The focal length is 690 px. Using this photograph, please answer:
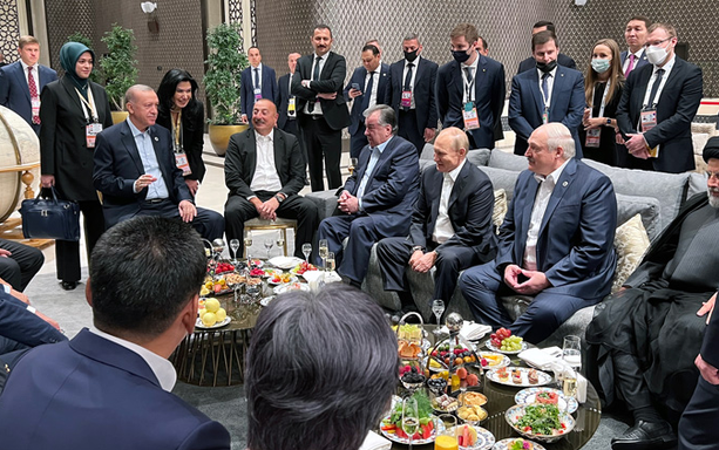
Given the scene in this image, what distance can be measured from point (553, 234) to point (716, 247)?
0.85 m

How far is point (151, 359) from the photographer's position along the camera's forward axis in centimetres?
146

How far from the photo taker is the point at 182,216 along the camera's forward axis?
512 cm

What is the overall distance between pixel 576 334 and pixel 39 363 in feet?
9.11

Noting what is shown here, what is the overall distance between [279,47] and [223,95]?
45.5 inches

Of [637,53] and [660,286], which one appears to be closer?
[660,286]

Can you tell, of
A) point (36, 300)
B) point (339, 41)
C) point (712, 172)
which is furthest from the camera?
point (339, 41)

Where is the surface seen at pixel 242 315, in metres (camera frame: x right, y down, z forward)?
(-0.59, 0.46, 3.51)

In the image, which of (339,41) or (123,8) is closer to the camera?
(339,41)

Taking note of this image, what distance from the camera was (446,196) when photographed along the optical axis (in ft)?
14.7

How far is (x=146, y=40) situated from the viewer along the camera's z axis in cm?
1400

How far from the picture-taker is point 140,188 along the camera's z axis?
483 cm

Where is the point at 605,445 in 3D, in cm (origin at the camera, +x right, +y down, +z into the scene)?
(107, 96, 305)

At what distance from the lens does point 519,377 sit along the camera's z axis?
2743 millimetres

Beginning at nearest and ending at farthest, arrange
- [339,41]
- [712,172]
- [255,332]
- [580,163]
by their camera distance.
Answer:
1. [255,332]
2. [712,172]
3. [580,163]
4. [339,41]

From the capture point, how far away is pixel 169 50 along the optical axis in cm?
1348

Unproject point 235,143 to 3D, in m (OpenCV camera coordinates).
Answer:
(-0.99, -0.65, 5.54)

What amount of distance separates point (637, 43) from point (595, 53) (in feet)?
3.58

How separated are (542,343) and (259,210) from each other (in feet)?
8.19

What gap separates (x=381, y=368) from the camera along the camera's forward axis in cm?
108

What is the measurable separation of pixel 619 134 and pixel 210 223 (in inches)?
127

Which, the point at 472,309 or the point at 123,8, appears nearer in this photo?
the point at 472,309

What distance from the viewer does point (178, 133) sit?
214 inches
